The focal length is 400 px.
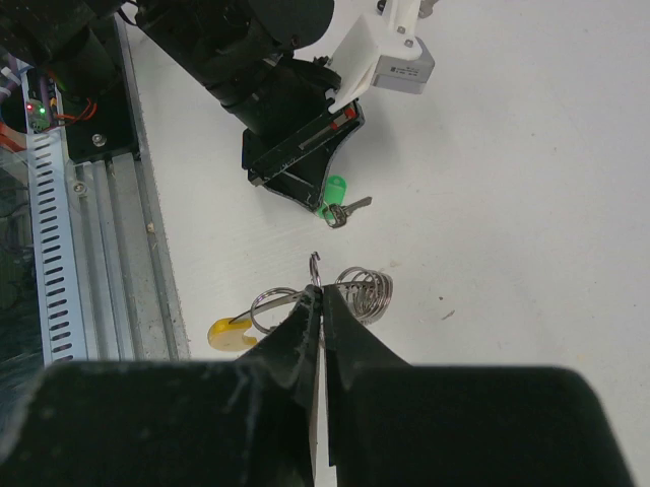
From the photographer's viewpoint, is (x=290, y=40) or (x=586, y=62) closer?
(x=290, y=40)

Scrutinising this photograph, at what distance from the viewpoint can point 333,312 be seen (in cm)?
11.1

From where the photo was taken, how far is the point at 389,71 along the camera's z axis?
260 mm

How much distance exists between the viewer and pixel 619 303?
0.36m

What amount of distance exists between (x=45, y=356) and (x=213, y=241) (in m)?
0.18

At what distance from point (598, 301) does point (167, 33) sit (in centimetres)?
40.8

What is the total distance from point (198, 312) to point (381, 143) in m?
0.25

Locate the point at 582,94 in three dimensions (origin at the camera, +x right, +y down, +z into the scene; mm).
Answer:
(287, -170, 438)

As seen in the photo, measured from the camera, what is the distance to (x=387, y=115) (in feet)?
1.41

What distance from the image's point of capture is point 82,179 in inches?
16.00

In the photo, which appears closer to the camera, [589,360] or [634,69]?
[589,360]

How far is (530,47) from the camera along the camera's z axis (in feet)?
1.51

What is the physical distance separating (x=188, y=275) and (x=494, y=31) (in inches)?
17.53

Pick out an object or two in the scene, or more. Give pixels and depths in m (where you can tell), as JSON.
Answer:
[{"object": "metal frame rail", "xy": [91, 233], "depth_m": 0.387}, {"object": "yellow segment", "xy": [228, 333]}, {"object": "keyring", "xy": [367, 289]}]

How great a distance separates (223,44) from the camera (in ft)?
0.69

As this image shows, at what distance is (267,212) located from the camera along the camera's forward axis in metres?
0.39

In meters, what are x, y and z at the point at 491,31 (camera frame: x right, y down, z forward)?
(0.196, -0.256, 0.467)

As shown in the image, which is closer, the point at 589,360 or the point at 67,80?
the point at 589,360
